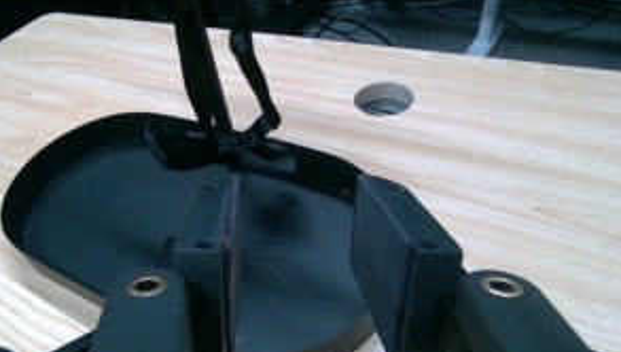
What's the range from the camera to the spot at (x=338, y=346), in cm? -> It's about 22.9 cm away.
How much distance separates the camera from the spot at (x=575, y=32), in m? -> Looks like 1.671 m.
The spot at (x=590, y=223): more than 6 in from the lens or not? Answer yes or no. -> Yes
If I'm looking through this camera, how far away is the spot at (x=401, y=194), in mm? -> About 95 mm.
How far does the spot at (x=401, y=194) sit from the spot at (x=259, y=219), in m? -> About 0.228 m, straight-line.
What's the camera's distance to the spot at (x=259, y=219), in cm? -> 31.5 cm or so.
